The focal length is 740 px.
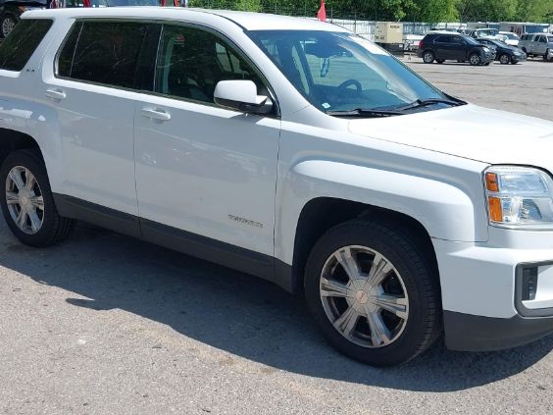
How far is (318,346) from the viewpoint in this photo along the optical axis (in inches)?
169

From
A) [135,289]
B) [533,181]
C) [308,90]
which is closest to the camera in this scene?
[533,181]

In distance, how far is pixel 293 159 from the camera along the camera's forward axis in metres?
4.12

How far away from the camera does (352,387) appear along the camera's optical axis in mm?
3827

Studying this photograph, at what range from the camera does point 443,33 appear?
38.3m

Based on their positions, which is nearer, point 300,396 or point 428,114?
point 300,396

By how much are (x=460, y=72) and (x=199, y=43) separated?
2808cm

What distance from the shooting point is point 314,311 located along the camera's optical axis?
4218 mm

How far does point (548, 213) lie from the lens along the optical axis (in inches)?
141

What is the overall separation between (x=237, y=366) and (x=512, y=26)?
58500mm

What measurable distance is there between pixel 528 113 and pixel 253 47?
12.1 meters

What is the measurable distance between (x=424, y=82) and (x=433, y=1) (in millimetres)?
50225

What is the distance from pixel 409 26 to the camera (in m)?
50.4

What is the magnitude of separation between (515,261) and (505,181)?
40 cm

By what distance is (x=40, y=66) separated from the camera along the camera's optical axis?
226 inches

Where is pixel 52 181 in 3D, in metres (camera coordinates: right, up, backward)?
(-1.67, 0.20, -5.63)

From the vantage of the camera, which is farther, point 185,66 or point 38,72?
point 38,72

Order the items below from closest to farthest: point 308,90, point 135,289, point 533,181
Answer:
1. point 533,181
2. point 308,90
3. point 135,289

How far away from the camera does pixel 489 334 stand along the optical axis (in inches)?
141

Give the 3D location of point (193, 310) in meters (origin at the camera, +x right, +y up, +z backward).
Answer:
(-0.53, -0.67, -4.82)

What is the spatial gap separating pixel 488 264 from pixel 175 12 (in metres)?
2.73

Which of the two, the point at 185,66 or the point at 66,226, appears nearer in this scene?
the point at 185,66

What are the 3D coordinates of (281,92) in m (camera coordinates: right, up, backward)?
(0.03, 0.67, -4.28)
